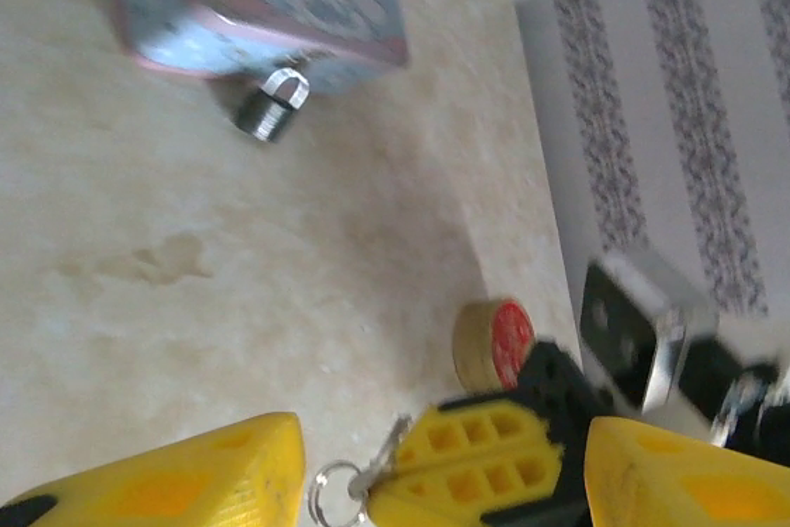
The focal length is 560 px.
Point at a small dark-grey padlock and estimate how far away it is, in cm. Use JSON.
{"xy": [263, 115], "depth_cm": 34.7}
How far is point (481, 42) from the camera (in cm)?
69.6
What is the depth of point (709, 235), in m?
0.757
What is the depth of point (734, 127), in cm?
73.8
